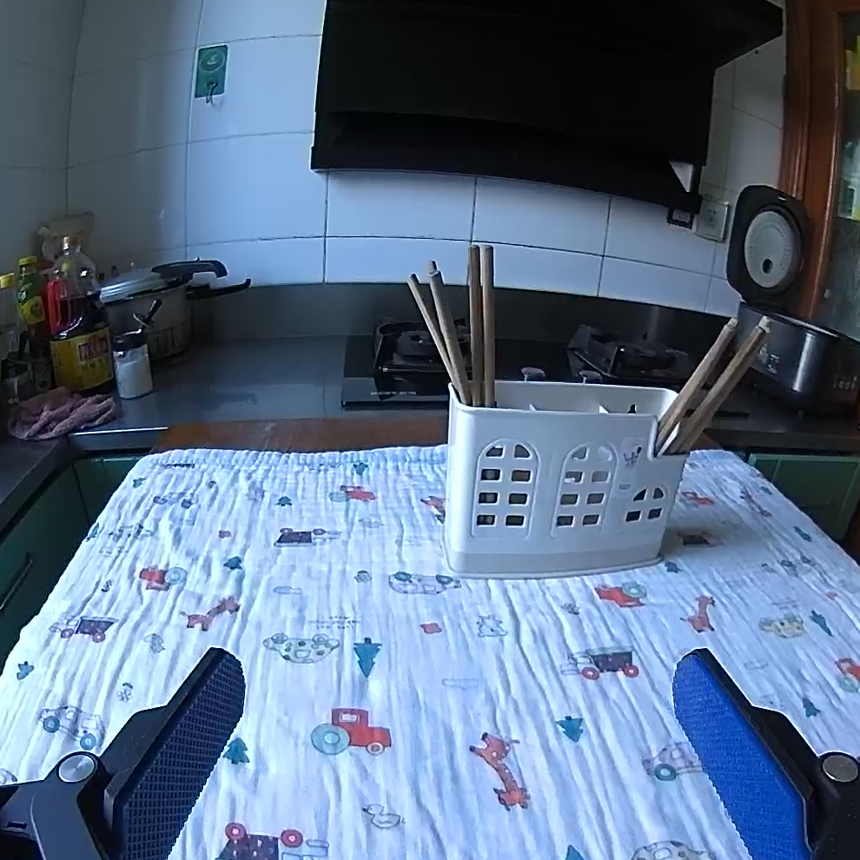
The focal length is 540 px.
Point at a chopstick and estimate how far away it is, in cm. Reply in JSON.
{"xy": [755, 340], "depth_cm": 30.6}
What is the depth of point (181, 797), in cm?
7.6
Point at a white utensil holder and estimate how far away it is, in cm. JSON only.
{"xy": [557, 485], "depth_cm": 38.8}
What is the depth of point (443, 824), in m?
0.239
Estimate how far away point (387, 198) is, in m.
1.031
